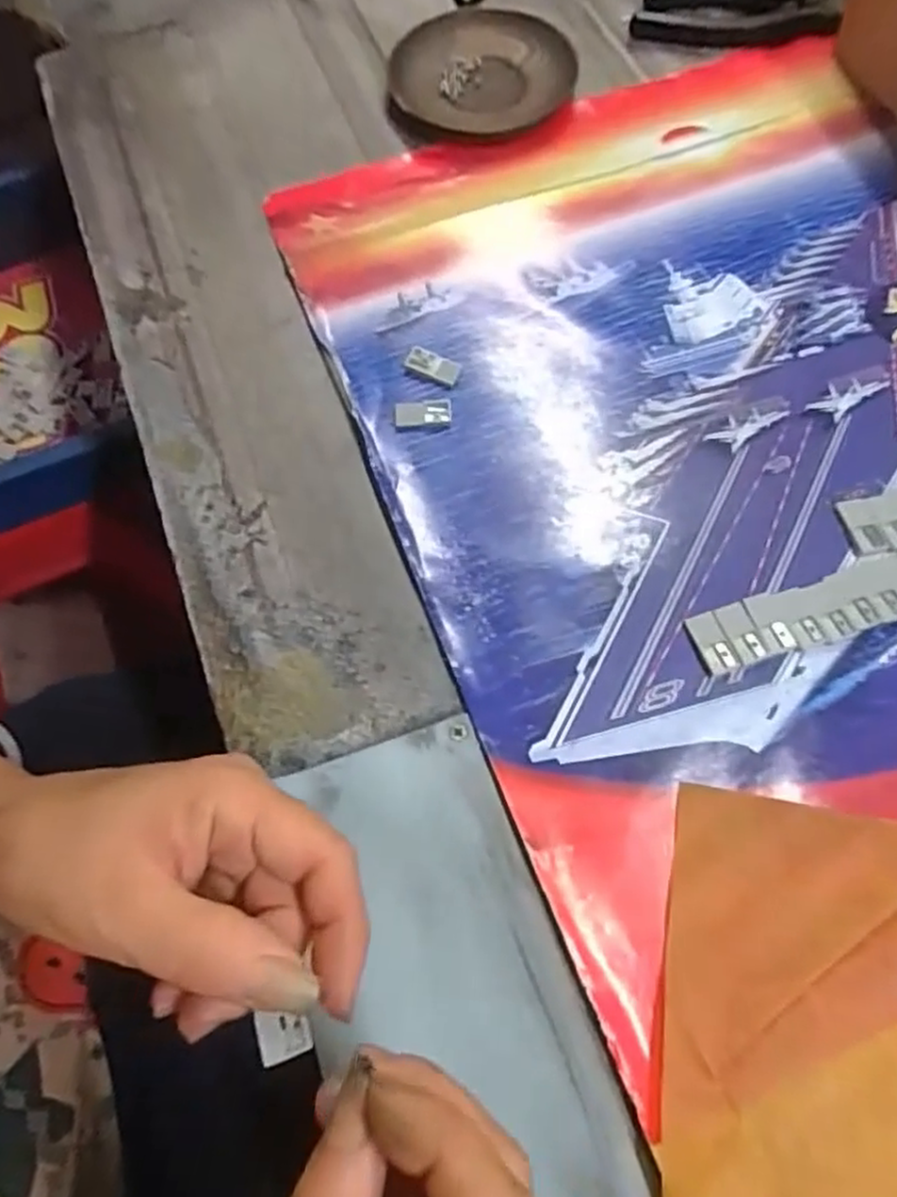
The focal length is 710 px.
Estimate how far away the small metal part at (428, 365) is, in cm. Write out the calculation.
Edge pixels: (405, 355), (459, 379)
Physical size ≈ 3.1 cm
Size in pixels = √((459 − 405)² + (379 − 355)²) = 59 px
Distance = focal length × physical size / size in pixels = 710 × 3.1 / 59 = 37.3 cm
